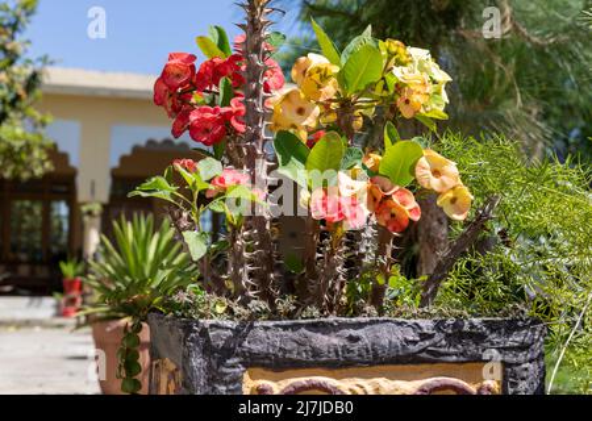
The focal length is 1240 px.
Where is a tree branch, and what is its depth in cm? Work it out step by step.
Position in the image: (458, 250)
Edges: (420, 305), (497, 196)
Size in pixels = sqrt((497 - 420)^2 + (305 - 196)^2) = 133 px
Physical size: about 16.8 cm
Depth = focal length * physical size / size in pixels = 1240 * 16.8 / 133 = 156.6 cm
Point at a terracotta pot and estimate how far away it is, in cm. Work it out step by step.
Position in the image: (109, 355)
Edges: (109, 321), (123, 394)
Size in pixels = sqrt((123 - 109)^2 + (394 - 321)^2) = 74 px
Physical size: about 17.6 cm
Depth = focal length * physical size / size in pixels = 1240 * 17.6 / 74 = 294.9 cm
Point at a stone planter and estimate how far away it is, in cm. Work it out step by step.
Position in the image: (346, 358)
Edges: (153, 358), (543, 362)
Size in pixels = sqrt((543 - 153)^2 + (362 - 358)^2) = 390 px
Physical size: about 46.0 cm
Depth = focal length * physical size / size in pixels = 1240 * 46.0 / 390 = 146.3 cm
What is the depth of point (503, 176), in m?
1.674
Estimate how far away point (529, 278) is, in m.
1.635
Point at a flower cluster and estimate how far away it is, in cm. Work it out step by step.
Position in the image: (390, 91)
Edges: (272, 107), (450, 78)
Size in pixels = sqrt((450 - 272)^2 + (107 - 78)^2) = 180 px
Physical size: about 23.1 cm
Depth = focal length * physical size / size in pixels = 1240 * 23.1 / 180 = 159.1 cm
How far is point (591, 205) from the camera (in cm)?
162.6
